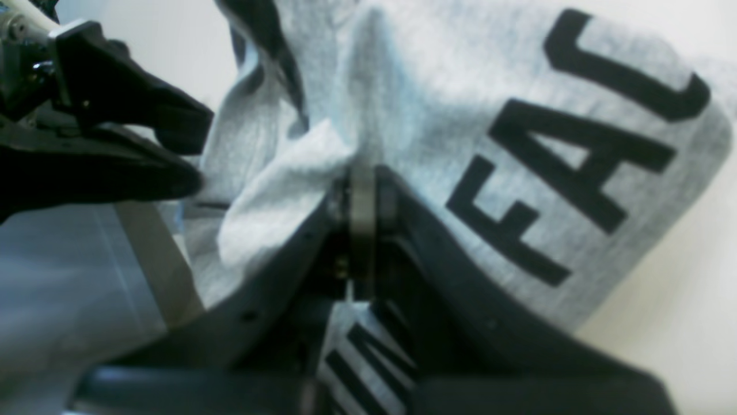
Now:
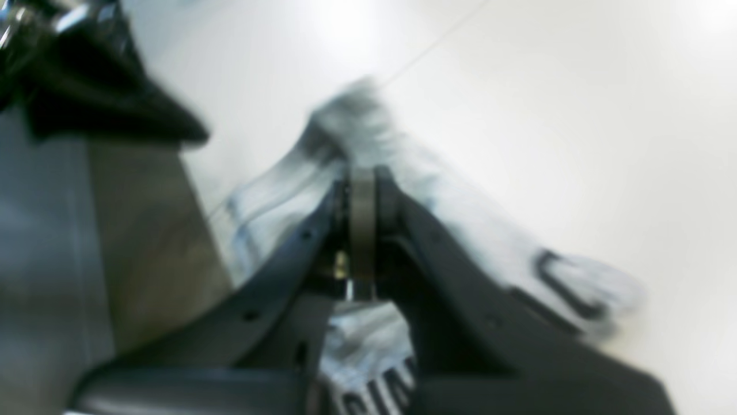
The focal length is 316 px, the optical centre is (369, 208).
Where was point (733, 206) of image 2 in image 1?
out of view
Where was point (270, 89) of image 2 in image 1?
[185, 40]
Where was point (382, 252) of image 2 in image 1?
on the gripper
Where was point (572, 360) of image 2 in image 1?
on the gripper
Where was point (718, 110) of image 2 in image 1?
out of view
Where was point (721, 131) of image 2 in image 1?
out of view
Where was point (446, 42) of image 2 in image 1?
out of view
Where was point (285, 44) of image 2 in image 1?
out of view
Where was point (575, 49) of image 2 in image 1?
out of view
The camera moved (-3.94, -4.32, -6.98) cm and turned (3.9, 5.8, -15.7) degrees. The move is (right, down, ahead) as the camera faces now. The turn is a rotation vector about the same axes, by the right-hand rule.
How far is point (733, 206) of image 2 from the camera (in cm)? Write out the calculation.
Same point in image 1: out of view, so can't triangulate
Depth ≈ 17.9 cm
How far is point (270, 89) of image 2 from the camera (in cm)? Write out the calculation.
Same point in image 1: (185, 40)
Lens distortion: small
Corrected for the turn = (185, 40) rotated by (-3.9, -5.8, 15.7) degrees = (200, 10)
Disparity in y = 10 − 89 = -79 px
Pixels from centre = 10 − 208 = -198 px
Depth = (focal length × move down − pixels from centre × move ahead) ÷ disparity = (316 × (-4.32) − (-198) × (-6.98)) ÷ (-79) = (-1365.12 − 1382.04) ÷ (-79) = -2747.16 ÷ (-79) = 34.8 cm
